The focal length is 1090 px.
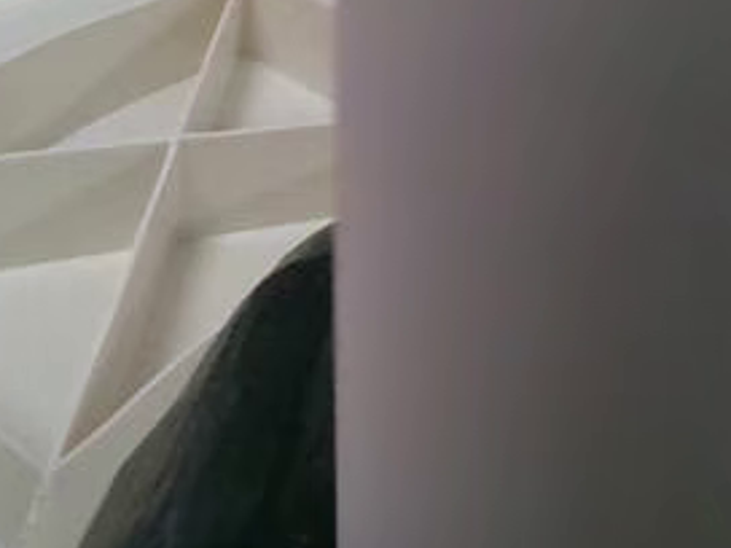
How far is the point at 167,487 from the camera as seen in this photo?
0.07 meters

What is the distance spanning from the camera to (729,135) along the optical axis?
0.157 feet

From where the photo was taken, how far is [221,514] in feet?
0.21

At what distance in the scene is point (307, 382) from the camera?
2.70 inches

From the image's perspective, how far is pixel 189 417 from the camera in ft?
0.23

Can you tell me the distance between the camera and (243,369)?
0.07 meters

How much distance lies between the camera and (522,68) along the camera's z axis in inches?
2.00

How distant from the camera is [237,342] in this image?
0.07m
